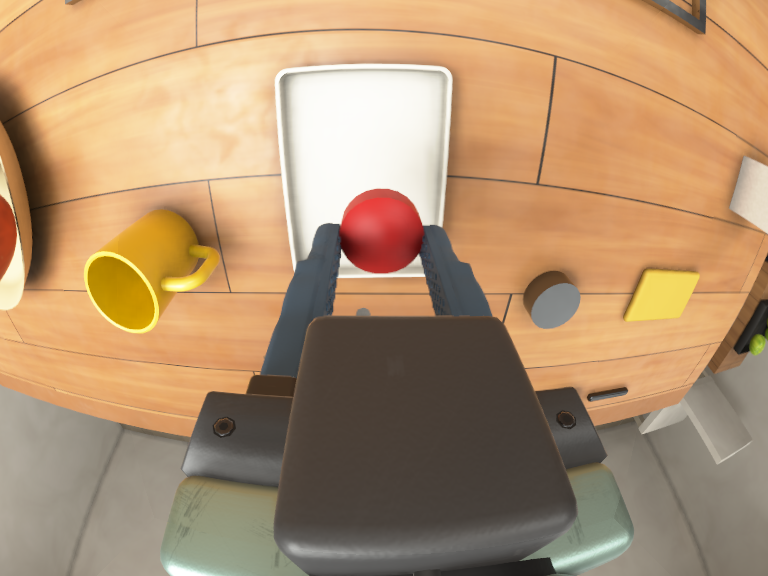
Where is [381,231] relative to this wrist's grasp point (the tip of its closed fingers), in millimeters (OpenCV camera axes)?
(0, -1, -17)

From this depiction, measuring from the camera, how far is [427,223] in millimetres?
293

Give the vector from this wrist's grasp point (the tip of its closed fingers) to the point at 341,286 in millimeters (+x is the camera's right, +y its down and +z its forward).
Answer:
(-40, 23, 164)

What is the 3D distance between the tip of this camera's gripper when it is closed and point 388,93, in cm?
14.0

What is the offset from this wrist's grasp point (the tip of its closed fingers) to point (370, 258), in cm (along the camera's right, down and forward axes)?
(-0.5, 1.1, -0.9)

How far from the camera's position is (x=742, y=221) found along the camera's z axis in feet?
0.966

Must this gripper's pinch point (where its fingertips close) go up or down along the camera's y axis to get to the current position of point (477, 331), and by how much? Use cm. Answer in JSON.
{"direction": "down", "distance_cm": 3.1}

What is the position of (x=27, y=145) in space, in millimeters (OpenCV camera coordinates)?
(-406, -162, 207)

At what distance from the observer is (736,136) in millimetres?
229

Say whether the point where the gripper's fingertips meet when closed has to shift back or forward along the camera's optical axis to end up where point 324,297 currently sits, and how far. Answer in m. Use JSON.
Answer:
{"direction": "back", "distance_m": 0.057}

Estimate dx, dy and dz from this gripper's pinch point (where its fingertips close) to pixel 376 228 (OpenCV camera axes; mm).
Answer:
(-2, -2, -18)

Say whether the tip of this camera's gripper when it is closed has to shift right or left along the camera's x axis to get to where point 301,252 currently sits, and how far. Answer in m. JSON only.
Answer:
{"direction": "left", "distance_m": 0.074}

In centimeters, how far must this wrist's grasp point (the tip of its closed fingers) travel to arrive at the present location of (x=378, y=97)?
13.8

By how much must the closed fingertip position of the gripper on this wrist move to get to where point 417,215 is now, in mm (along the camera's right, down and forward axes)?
(17, -9, -15)

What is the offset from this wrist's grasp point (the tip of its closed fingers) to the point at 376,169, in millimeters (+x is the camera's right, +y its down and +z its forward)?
(-5, -72, 98)

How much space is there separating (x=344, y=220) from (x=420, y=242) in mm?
37

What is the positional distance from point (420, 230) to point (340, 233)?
1.46 inches

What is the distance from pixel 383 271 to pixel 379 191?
39mm

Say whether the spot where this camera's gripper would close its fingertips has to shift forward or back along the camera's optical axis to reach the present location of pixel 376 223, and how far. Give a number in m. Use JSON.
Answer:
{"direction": "back", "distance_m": 0.019}

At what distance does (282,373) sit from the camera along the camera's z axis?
81 millimetres
